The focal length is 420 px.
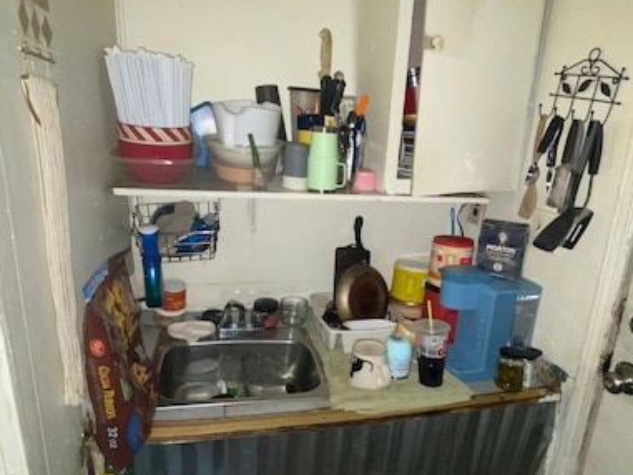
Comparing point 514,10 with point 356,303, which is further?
point 356,303

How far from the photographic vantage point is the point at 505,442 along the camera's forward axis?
3.97ft

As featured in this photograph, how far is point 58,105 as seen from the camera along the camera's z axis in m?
0.82

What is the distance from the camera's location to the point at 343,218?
1553 millimetres

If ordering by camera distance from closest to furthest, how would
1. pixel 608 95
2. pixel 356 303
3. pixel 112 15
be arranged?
pixel 608 95, pixel 112 15, pixel 356 303

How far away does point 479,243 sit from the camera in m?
1.35

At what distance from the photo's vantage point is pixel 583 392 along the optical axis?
109cm

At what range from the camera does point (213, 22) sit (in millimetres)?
1345

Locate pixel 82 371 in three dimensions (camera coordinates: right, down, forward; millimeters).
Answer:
(-442, 258, 840)

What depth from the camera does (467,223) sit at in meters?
1.58

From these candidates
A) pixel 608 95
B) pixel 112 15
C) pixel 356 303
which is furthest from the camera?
pixel 356 303

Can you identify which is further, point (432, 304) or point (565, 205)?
point (432, 304)

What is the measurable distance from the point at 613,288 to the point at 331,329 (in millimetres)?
794

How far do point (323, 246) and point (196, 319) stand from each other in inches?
20.2

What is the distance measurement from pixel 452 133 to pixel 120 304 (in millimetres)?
986

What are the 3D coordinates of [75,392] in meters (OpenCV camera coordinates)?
(-0.43, 0.29, 0.80)

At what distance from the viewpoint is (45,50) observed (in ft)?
2.51

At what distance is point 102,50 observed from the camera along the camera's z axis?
113 cm

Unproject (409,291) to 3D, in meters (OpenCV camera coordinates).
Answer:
(0.35, 0.20, 1.53)

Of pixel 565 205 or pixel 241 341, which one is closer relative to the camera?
pixel 565 205

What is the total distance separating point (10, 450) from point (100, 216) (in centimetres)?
58

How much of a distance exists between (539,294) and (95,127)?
1.29 m

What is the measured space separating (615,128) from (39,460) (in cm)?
135
